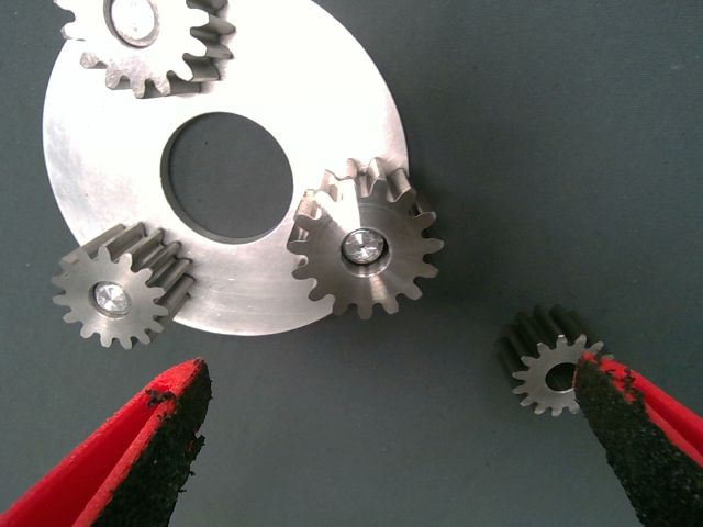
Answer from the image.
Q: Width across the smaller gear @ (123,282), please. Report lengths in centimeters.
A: roughly 3.9 cm
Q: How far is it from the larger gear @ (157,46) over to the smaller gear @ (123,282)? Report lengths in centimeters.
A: roughly 7.8 cm
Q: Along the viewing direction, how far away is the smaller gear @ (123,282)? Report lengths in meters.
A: roughly 0.146 m
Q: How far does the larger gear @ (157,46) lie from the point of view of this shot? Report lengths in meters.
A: roughly 0.117 m
